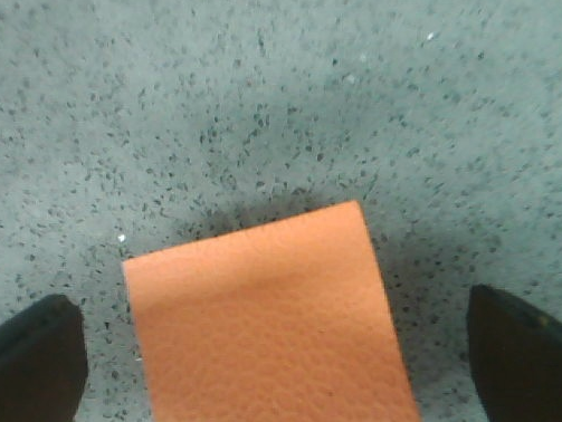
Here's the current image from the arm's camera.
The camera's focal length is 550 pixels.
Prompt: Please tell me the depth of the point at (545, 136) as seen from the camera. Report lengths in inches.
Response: Somewhere near 7.8 in.

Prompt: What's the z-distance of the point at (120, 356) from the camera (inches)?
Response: 7.3 in.

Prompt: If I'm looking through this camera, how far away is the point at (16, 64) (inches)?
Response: About 8.1 in from the camera.

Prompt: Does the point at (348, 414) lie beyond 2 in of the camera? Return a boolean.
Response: true

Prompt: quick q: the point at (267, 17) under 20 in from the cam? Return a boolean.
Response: true

